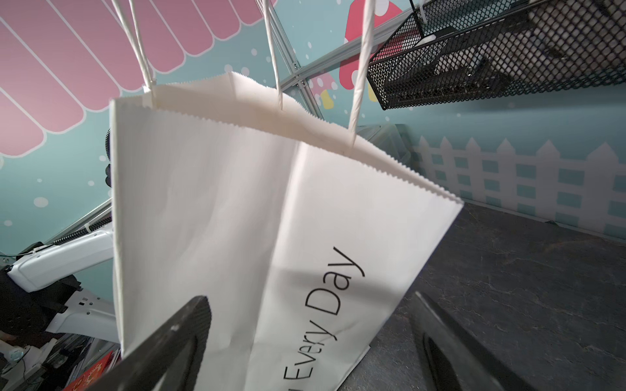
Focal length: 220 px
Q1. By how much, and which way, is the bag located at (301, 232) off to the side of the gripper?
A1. left by 0.2 inches

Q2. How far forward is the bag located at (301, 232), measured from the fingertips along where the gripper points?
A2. approx. 1.3 inches

